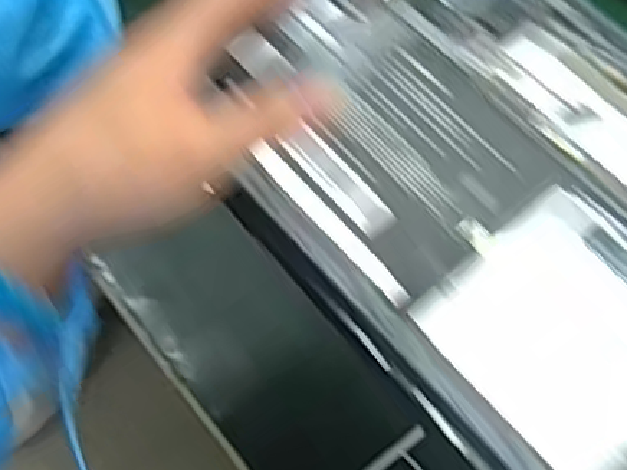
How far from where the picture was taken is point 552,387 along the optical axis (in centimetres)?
31.9

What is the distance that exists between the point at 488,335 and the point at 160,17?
17.2 cm

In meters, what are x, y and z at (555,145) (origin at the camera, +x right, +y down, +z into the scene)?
(0.097, -0.036, 0.354)

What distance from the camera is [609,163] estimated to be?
35.1cm

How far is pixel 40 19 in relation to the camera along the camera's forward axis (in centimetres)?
50.6

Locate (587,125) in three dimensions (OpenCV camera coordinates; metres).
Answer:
(0.110, -0.044, 0.355)

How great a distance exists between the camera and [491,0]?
0.378m

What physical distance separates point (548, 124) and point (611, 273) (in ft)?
0.219

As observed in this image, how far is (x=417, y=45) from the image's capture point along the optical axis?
1.197 feet

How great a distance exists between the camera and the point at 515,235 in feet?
1.110

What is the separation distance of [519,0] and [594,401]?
17.3 cm

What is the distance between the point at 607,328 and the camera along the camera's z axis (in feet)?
1.073

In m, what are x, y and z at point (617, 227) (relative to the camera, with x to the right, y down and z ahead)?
(0.116, -0.003, 0.339)

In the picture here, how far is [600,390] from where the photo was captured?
0.319m

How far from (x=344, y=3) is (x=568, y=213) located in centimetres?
13.0

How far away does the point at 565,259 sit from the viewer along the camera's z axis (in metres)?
0.334

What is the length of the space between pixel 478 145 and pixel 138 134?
13.8cm

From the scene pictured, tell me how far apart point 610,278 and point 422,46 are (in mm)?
121
